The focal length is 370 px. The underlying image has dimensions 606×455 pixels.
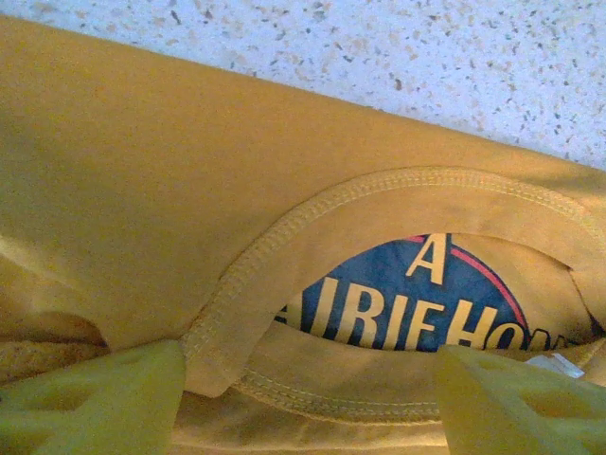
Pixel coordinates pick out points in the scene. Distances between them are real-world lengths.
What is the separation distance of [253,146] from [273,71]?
28mm

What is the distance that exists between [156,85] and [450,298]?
0.412ft

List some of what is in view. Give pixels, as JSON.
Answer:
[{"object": "small white tag", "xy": [554, 362]}]

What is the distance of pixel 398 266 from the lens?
135 millimetres

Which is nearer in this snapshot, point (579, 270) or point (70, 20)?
point (70, 20)

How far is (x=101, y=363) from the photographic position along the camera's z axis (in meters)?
0.077

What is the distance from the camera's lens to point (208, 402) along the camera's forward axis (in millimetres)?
109

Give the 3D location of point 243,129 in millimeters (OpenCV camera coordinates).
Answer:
(-18, -29, 111)

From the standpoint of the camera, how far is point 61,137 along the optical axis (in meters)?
0.095

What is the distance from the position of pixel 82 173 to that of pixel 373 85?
0.321ft

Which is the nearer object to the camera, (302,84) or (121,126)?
(121,126)

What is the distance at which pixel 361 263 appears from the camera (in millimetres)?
129

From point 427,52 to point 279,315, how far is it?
11.1 cm

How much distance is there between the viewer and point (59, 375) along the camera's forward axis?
0.071 metres

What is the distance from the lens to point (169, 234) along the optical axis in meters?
0.104

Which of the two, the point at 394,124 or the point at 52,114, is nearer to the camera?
the point at 52,114

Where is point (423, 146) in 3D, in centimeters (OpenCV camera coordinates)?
(4.3, -2.9, 13.1)

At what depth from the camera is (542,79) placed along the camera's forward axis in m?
0.159
